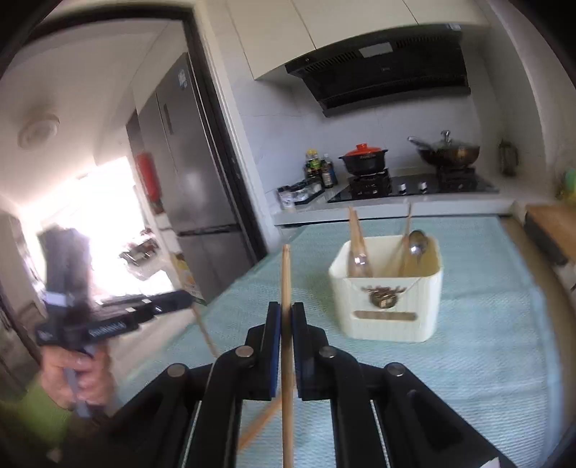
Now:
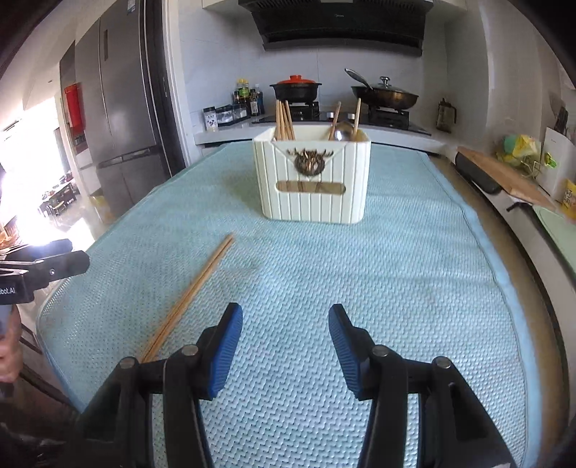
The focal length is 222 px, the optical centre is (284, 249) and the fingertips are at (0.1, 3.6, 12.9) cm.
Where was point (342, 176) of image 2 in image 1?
[415, 306]
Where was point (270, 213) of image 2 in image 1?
[348, 332]
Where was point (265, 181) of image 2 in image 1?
[343, 308]
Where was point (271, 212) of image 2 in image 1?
[349, 333]
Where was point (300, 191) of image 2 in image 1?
[375, 318]
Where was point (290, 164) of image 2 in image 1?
[366, 298]
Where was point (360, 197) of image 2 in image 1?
[432, 320]
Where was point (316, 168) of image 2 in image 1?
[390, 301]
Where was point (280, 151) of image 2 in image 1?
[357, 287]
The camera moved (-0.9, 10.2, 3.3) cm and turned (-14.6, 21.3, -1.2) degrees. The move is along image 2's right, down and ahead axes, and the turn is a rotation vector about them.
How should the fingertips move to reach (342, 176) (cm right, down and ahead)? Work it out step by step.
In image 1: (415, 306)
Lens distortion: too large to triangulate
Depth ≈ 27.2 cm
Right of the camera ≈ 7.6 cm
Down from the camera ≈ -9.6 cm
From the fingertips = (right, down, depth) − fingertips = (7.6, -9.6, 27.2) − (0.1, 3.6, 12.9) = (7.5, -13.2, 14.3) cm
Between the fingers? no
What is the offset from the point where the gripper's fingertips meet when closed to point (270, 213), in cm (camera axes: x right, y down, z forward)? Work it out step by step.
In image 1: (348, 332)
Lens distortion: too large to triangulate
Depth ≈ 33.8 cm
Right of the camera = (x − centre x) × depth / focal length = (270 − 284) × 33.8 / 222 = -2.1 cm
Down from the camera = (y − centre y) × depth / focal length = (213 − 249) × 33.8 / 222 = -5.5 cm
From the fingertips = (right, down, depth) − fingertips = (-2.1, -5.5, 33.8) − (0.1, 3.6, 12.9) = (-2.2, -9.1, 20.9) cm
Between the fingers? no
